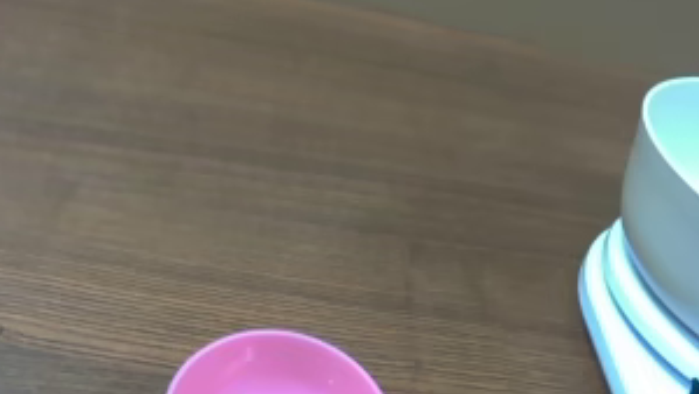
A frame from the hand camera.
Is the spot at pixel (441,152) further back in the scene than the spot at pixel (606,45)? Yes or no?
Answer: No.
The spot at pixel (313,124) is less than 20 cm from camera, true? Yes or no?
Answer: No.
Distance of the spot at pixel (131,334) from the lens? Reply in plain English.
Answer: The depth is 29.5 cm.
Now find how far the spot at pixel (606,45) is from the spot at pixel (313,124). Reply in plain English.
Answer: Estimated: 30.8 cm.
